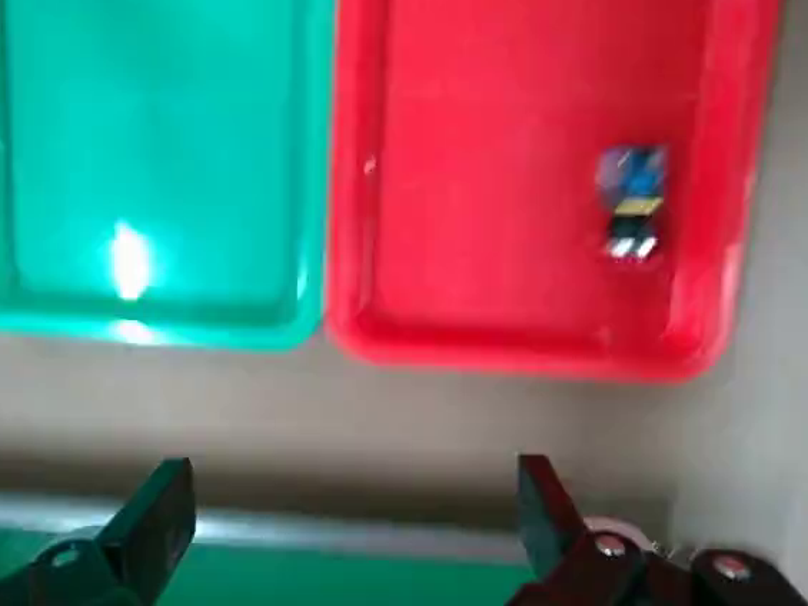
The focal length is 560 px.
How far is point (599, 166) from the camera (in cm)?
37.0
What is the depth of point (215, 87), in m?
0.379
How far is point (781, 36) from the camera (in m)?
0.357
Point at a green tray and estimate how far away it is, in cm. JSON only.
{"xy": [133, 69], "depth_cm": 38.1}
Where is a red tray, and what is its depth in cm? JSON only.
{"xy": [511, 49], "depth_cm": 36.4}
